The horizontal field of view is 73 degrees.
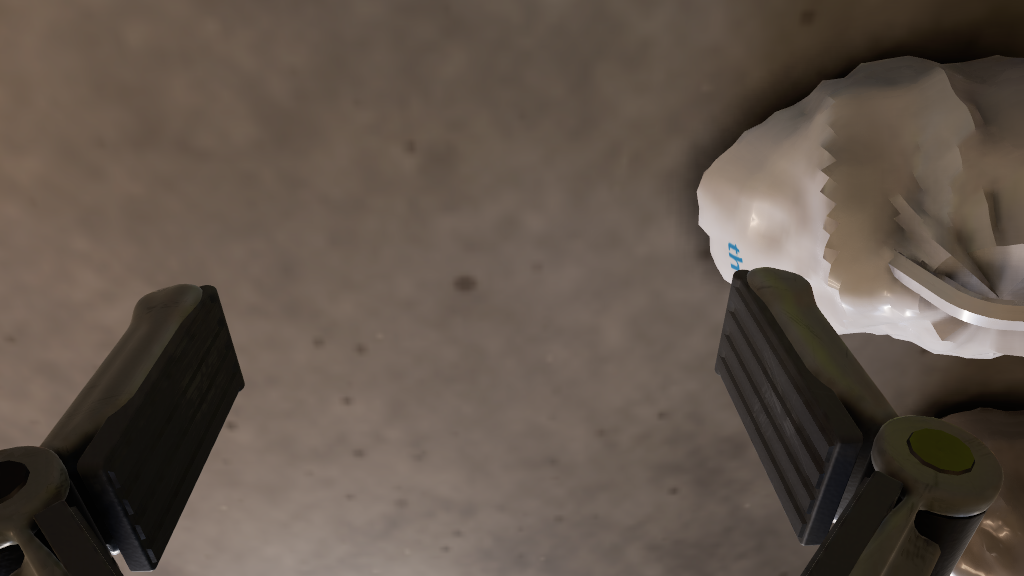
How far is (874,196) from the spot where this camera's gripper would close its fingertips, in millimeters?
594

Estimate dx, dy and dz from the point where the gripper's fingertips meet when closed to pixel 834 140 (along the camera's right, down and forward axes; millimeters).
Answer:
(303, -143, 496)

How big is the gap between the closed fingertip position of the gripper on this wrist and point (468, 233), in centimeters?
68.6

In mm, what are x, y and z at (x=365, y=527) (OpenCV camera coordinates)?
(-223, 364, 1046)

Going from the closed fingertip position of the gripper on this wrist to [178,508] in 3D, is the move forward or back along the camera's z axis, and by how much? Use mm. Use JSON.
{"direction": "back", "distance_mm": 25}

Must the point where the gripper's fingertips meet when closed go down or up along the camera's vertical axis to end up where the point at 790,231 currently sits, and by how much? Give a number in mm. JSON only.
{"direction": "up", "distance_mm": 62}

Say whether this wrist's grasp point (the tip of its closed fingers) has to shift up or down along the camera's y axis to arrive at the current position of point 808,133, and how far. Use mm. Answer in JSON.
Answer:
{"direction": "up", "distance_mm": 154}

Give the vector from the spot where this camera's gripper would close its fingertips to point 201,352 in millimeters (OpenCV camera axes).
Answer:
(-48, 4, -15)

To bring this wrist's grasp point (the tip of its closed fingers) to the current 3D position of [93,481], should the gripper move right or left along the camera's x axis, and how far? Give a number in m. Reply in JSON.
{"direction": "left", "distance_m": 0.050}

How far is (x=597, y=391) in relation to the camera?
3.078 feet

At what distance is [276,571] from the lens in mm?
1085

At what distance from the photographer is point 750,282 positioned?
12.5 centimetres

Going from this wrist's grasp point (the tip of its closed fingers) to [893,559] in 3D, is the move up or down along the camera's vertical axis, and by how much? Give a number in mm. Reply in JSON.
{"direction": "down", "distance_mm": 25}

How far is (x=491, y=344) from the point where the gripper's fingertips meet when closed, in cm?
76.1

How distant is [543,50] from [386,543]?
0.765 m

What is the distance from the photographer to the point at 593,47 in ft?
2.362

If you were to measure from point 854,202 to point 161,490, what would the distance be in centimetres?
63.1

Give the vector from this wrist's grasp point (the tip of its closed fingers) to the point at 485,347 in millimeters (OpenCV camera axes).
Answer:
(-28, 70, 760)

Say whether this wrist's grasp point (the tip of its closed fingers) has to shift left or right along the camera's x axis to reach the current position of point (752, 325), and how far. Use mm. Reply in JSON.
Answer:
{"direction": "right", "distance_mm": 49}

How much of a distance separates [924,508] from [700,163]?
73.8cm
